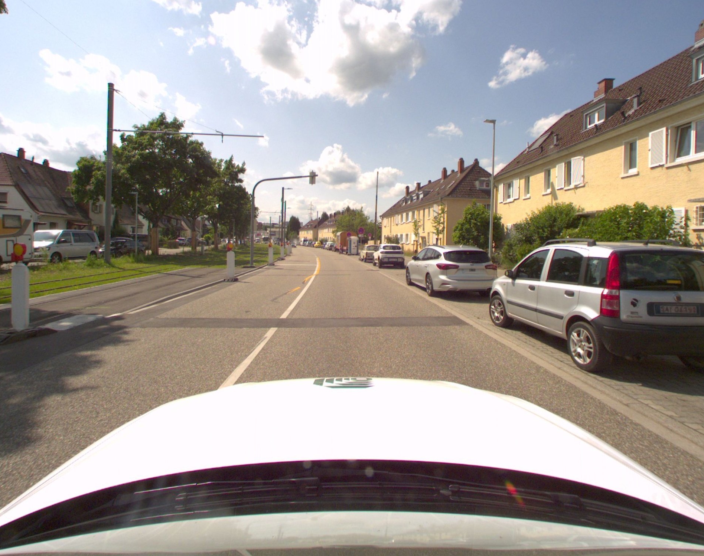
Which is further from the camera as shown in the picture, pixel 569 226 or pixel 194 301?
pixel 569 226

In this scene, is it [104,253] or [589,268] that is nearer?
[589,268]

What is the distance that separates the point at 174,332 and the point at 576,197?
18.9m

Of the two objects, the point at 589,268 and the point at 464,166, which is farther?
the point at 464,166

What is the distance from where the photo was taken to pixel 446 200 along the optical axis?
36615 millimetres

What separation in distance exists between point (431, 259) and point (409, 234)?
39.2m

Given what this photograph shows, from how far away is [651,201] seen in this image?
45.0 ft

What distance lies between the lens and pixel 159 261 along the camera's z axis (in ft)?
79.8

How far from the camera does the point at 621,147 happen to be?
49.0 feet

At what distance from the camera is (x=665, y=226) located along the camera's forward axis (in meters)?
12.1

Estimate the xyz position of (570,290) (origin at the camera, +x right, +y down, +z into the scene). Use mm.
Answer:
(2757, 132, 4708)

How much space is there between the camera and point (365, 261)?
28.8 meters

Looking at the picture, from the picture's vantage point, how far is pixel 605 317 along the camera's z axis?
4.25 m

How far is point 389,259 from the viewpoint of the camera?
2178 cm

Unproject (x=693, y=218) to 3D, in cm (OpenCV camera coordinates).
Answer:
(1125, -200, 1220)

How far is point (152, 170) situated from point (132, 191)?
2.48 metres

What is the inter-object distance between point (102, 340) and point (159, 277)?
1065cm

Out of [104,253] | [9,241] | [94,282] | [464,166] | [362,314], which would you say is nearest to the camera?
[362,314]

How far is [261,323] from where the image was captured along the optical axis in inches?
276

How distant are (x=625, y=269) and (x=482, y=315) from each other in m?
2.84

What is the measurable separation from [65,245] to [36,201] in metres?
21.8

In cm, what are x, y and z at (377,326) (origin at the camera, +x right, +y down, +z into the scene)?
(45, 86, 677)

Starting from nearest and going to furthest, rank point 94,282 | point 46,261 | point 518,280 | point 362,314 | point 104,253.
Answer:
point 518,280 < point 362,314 < point 94,282 < point 46,261 < point 104,253
